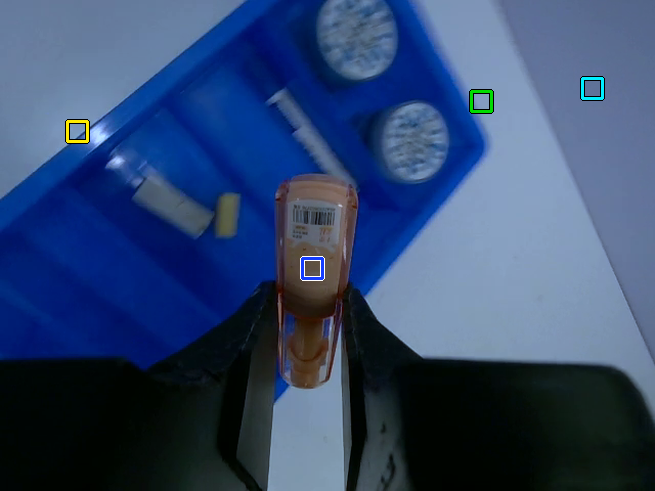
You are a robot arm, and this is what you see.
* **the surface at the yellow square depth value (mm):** 275
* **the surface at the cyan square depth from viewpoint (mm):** 432
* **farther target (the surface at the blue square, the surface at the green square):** surface at the green square
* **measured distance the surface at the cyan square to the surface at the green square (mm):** 117
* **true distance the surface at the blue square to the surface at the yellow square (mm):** 239
